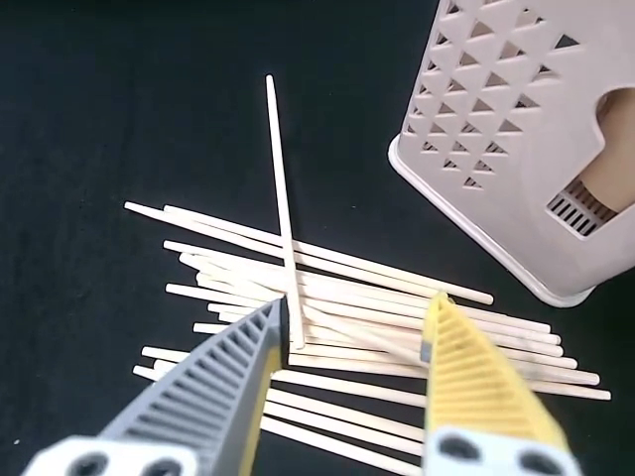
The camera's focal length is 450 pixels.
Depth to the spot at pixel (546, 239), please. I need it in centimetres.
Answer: Its depth is about 22.5 centimetres.
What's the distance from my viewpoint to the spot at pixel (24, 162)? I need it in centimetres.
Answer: Close to 27.8 centimetres.
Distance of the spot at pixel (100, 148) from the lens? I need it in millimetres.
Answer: The camera is 285 millimetres from the spot at pixel (100, 148).
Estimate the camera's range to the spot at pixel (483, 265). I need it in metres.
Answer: Maybe 0.261 metres.
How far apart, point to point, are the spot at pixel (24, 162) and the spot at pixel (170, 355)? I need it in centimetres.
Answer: About 15.5 centimetres.
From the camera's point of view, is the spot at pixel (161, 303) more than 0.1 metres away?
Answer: yes
